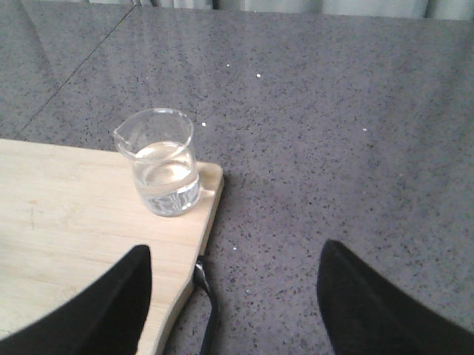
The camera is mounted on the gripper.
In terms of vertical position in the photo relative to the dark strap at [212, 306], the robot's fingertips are further up.
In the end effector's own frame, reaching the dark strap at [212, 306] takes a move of 1 inch left, 3 inches down and 3 inches forward.
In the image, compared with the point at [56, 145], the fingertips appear lower.
